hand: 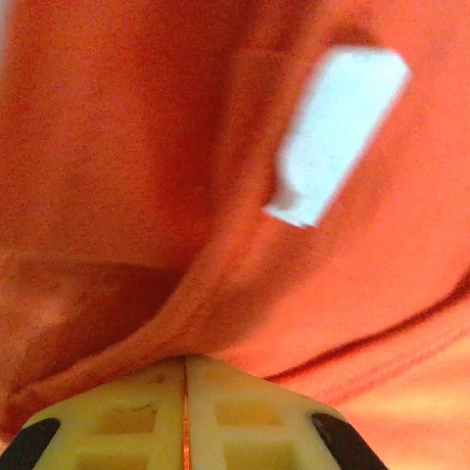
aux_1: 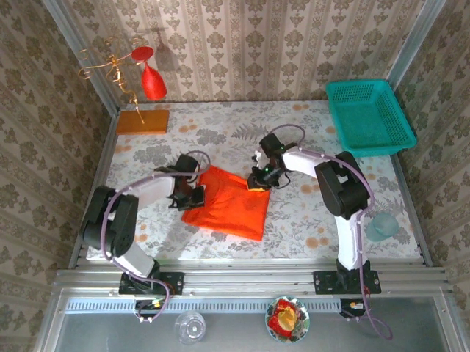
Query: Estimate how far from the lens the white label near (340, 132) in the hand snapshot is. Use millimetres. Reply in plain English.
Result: It's roughly 74 mm from the lens.
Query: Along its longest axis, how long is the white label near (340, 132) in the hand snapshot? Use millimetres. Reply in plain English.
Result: around 36 mm
